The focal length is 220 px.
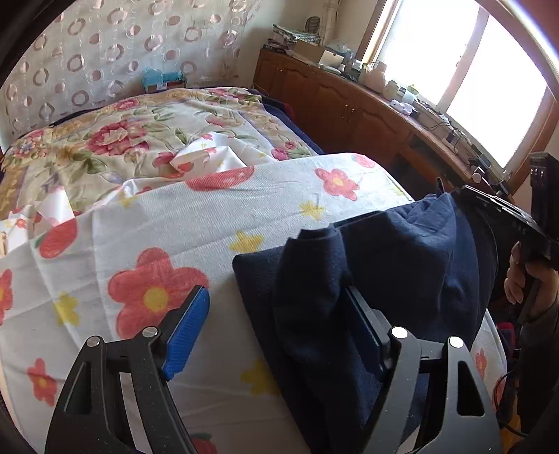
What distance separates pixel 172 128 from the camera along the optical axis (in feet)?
2.184

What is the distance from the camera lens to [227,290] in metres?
0.137

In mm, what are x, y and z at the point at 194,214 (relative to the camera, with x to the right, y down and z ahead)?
(-64, -16, 163)

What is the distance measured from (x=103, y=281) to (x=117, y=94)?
1768mm

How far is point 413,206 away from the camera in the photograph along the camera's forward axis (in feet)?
0.725

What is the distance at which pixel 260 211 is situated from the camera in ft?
0.598

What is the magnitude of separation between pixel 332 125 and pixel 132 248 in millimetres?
1373

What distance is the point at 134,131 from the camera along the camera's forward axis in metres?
0.610

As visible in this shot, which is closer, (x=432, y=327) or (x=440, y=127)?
(x=432, y=327)

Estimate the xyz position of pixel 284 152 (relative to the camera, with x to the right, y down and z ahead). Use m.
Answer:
(0.037, -0.293, 0.729)

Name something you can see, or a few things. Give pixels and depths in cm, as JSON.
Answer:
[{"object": "flowered white sheet", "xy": [217, 223], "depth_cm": 16.4}, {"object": "navy garment", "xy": [402, 272], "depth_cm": 12.7}]

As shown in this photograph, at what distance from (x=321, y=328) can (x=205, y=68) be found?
1.902m

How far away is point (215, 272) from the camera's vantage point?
14.1cm

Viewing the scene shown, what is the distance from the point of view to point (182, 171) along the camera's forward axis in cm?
49.6

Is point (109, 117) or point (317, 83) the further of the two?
point (317, 83)

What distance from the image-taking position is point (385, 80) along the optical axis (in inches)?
39.47

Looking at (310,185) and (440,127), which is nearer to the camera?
(310,185)

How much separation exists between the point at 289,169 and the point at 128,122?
2.707 ft
